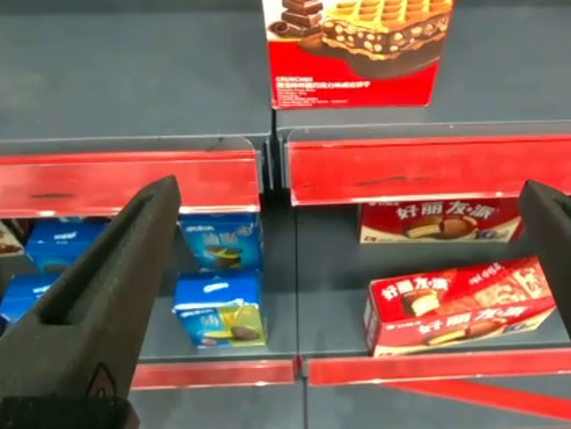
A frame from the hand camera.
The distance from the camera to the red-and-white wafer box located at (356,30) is 23 cm.
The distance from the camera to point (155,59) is 32 cm.
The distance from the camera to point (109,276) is 9 cm.
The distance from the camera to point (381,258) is 68 cm.
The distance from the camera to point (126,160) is 28 cm.
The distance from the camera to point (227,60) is 32 cm.
